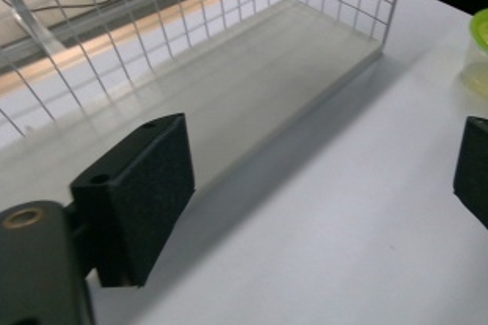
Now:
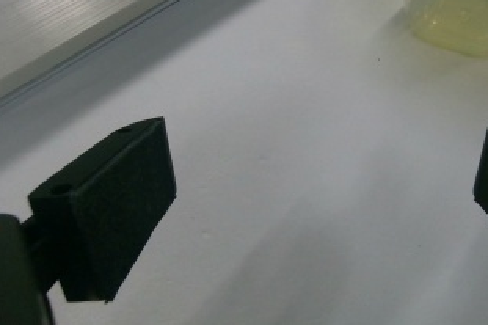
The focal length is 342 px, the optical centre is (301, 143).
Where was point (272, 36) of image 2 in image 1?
[310, 219]
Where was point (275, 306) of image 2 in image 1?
out of view
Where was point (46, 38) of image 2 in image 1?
hidden
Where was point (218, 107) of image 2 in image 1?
[275, 293]
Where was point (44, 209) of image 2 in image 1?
on the gripper
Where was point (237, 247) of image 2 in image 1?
out of view
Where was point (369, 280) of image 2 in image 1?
out of view
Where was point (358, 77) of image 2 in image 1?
[380, 266]
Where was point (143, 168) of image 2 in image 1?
on the gripper
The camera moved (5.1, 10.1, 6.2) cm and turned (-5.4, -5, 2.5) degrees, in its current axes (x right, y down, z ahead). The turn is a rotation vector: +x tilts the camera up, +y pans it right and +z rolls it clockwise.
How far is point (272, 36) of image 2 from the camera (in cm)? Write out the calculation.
Match in image 1: (310, 219)
Lens distortion: small
With the camera's turn undone = (310, 219) rotated by (5.4, 5, -2.5) degrees = (342, 185)
Parallax in y = 185 − 36 = 149 px
Pixels from centre = 185 − 143 = 42 px
Depth = (focal length × move down − pixels from centre × move ahead) / parallax = (342 × 10.1 − 42 × 6.2) / 149 = (3454.2 − 260.4) / 149 = 3193.8 / 149 = 21.4 cm
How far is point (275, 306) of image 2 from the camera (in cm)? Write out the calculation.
Match in image 1: out of view, so can't triangulate
Depth ≈ 12.9 cm
